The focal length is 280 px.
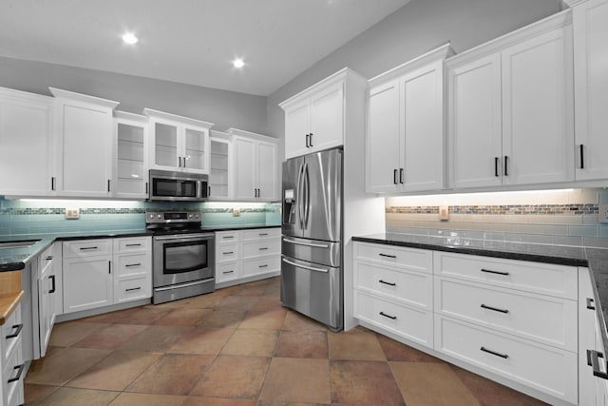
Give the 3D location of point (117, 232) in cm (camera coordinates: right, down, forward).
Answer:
(-232, 37, 343)

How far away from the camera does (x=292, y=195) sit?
301 centimetres

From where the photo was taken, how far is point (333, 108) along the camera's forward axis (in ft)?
8.84

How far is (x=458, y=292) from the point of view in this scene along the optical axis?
1.91 m

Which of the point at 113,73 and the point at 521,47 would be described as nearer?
the point at 521,47

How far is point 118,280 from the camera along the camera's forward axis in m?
3.05

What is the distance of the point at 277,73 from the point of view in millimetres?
4180

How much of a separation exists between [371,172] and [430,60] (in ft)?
3.43

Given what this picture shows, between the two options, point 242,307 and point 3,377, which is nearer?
point 3,377

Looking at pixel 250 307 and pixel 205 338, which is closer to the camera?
pixel 205 338

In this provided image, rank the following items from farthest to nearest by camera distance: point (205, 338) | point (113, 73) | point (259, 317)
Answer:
point (113, 73) → point (259, 317) → point (205, 338)

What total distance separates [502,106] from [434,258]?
1.17 meters

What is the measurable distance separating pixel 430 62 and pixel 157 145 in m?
3.27

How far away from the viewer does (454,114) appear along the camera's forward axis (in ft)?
7.18

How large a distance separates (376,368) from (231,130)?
3.59 metres

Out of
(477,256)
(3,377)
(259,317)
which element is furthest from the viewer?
(259,317)

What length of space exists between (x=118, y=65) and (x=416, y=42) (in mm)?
3556

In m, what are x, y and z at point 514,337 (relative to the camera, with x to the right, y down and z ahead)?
(1.27, 0.81, 1.67)

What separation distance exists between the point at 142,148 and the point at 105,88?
941mm

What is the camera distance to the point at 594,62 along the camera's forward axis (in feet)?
5.22

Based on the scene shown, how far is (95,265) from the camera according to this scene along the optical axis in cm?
292

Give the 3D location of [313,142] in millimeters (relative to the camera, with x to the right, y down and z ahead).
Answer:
(95, -641, 2908)

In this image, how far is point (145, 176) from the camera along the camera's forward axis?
3.51m
